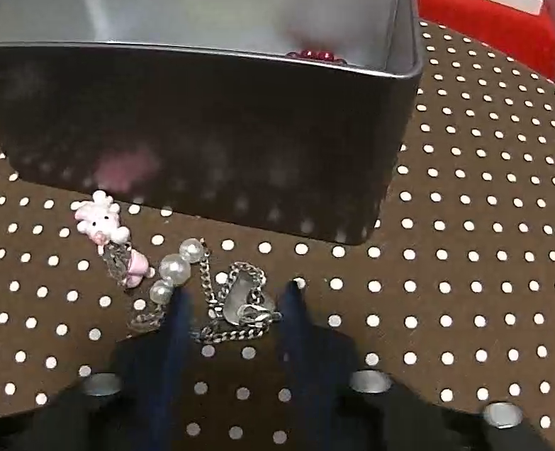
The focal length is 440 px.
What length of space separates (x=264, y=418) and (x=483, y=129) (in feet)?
0.482

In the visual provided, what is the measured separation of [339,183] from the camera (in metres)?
0.119

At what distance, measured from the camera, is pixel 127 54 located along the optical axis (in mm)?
94

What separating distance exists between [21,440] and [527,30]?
1255 millimetres

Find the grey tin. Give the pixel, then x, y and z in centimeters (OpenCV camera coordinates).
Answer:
(198,124), at (-2.0, -2.6, 11.0)

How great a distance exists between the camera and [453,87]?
19.0cm

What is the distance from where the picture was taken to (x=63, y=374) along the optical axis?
0.117 meters

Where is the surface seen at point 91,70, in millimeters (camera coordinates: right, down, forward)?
(-47, -40, 100)

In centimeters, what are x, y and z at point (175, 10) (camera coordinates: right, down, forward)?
(-4.6, -10.0, 18.2)

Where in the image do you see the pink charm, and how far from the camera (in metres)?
[102, 221], 0.139 metres

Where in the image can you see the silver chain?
(237, 304)

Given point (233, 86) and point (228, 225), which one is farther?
point (228, 225)

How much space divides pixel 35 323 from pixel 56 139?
6.2 centimetres

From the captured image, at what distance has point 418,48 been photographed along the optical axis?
93 mm

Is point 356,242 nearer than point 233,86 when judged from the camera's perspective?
No

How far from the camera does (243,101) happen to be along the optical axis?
0.329 feet

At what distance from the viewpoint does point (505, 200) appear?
6.12 inches

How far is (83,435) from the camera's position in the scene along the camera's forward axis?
61mm

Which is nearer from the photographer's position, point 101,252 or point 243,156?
point 243,156

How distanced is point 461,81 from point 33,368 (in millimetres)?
217
